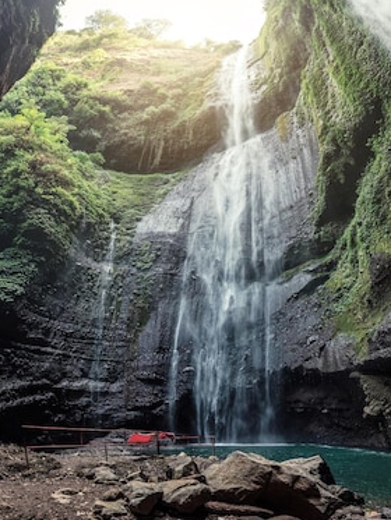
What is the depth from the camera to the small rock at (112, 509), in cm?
508.6
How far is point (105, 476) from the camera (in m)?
7.12
